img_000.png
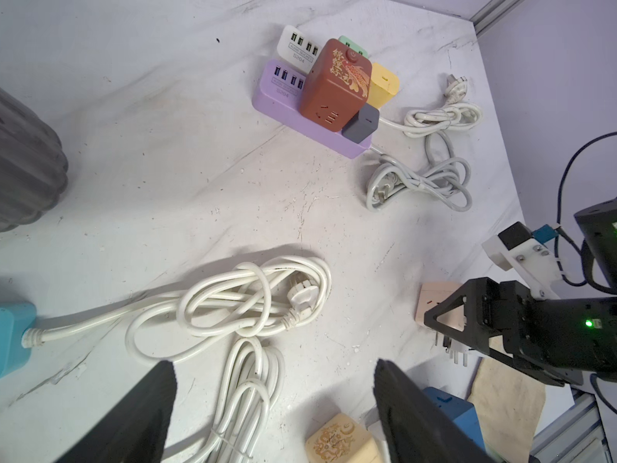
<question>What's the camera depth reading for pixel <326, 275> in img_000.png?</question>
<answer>Around 31.2 centimeters</answer>
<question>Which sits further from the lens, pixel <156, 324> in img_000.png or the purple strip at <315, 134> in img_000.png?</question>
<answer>The purple strip at <315, 134> in img_000.png</answer>
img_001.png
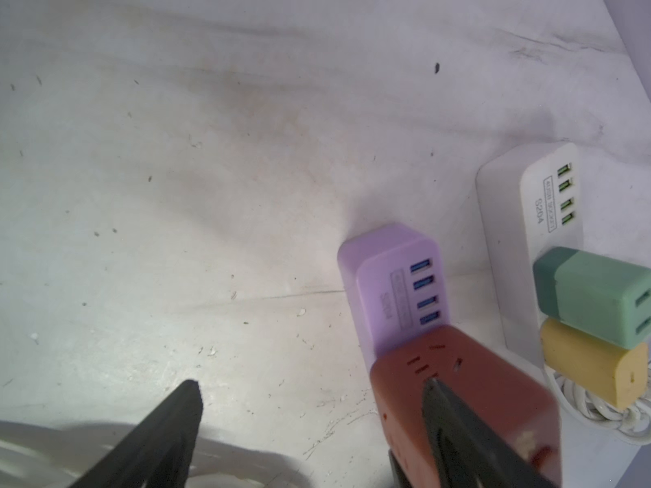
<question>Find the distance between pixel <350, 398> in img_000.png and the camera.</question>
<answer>Around 31.5 centimeters</answer>
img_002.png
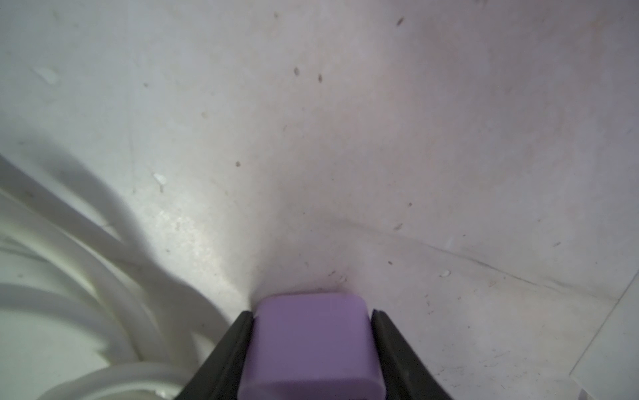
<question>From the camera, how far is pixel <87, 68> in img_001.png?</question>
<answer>Around 10.8 centimeters</answer>
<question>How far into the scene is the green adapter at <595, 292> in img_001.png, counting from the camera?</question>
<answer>Around 16.2 centimeters</answer>
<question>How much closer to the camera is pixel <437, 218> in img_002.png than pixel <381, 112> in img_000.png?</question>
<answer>31.8 centimeters</answer>
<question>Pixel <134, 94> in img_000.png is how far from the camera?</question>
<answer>Around 25.2 centimeters</answer>
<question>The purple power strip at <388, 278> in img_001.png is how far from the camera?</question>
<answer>Around 14.5 centimeters</answer>
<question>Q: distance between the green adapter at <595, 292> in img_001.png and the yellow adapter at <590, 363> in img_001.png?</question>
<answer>Around 5.2 centimeters</answer>
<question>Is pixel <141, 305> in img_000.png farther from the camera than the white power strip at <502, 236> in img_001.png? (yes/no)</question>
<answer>Yes</answer>
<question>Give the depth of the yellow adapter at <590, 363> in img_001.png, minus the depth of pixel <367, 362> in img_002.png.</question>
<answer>10.7 centimeters</answer>
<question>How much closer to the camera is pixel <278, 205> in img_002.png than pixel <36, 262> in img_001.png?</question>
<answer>3.4 centimeters</answer>
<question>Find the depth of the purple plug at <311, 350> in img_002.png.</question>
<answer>Around 7.6 centimeters</answer>
